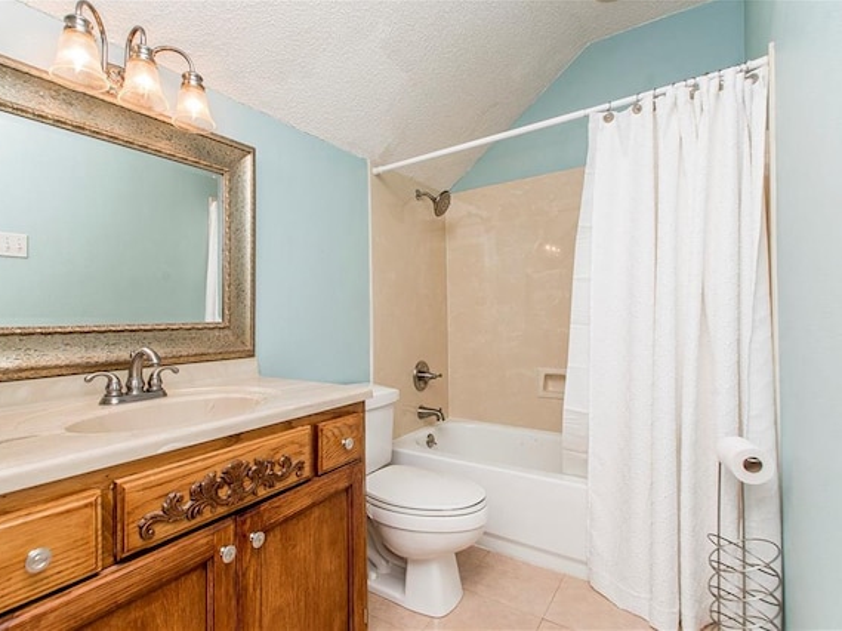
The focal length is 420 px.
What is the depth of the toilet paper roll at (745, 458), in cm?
125.6
